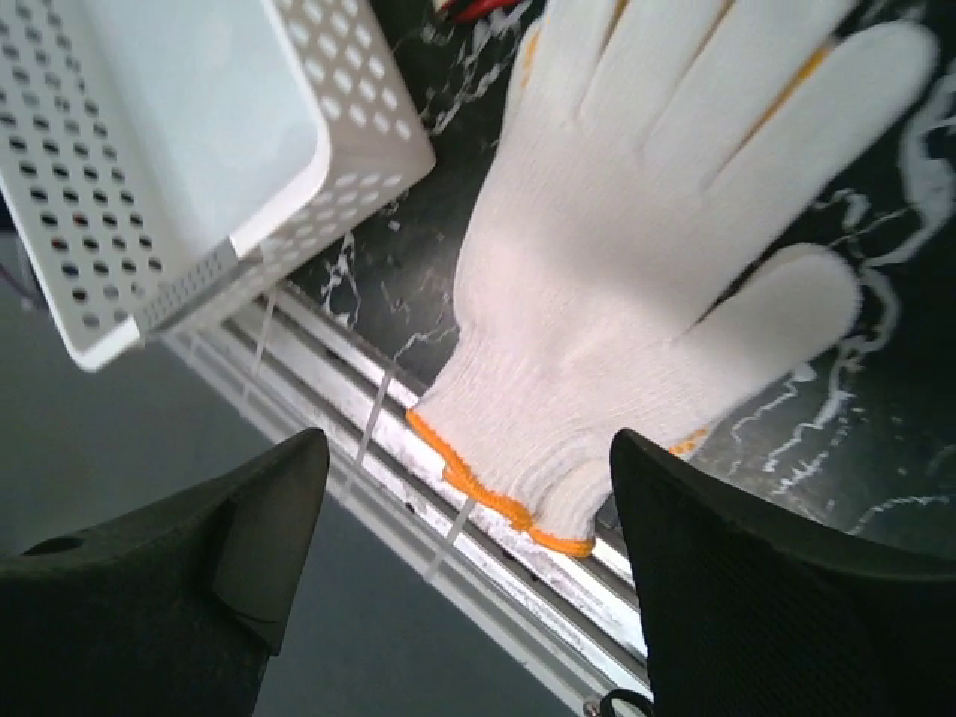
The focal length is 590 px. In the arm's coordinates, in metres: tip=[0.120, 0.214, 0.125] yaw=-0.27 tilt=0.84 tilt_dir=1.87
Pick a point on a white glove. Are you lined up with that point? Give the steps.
White glove: at (638, 187)
Spot straight below the gripper: (606, 372)
Offset right in the image: about 0.008 m
Offset up in the image: about 0.072 m
Image right, in the arm's axes = (cos(yaw), sin(yaw)) = (cos(-0.27), sin(-0.27)) = (0.964, -0.267)
Image up, in the arm's axes = (-sin(yaw), cos(yaw)) = (0.267, 0.964)
Move = offset right * image right + offset up * image up = 0.008 * (0.964, -0.267) + 0.072 * (0.267, 0.964) = (0.027, 0.067) m
Goal = tip + move = (0.120, 0.214) + (0.027, 0.067) = (0.147, 0.281) m
Length of the move = sqrt(0.027^2 + 0.067^2) = 0.072 m
Lined up (within 0.02 m)? 0.072 >= 0.02, so no
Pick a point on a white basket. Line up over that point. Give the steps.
White basket: at (171, 127)
Spot straight below the gripper: (606, 372)
Offset right in the image: about -0.277 m
Offset up in the image: about 0.121 m
Image right, in the arm's axes = (cos(yaw), sin(yaw)) = (cos(-0.27), sin(-0.27)) = (0.964, -0.267)
Image up, in the arm's axes = (-sin(yaw), cos(yaw)) = (0.267, 0.964)
Move = offset right * image right + offset up * image up = -0.277 * (0.964, -0.267) + 0.121 * (0.267, 0.964) = (-0.235, 0.191) m
Goal = tip + move = (0.120, 0.214) + (-0.235, 0.191) = (-0.115, 0.405) m
Length of the move = sqrt((-0.235)^2 + 0.191^2) = 0.303 m
Lined up already (within 0.02 m)? 0.303 >= 0.02, so no
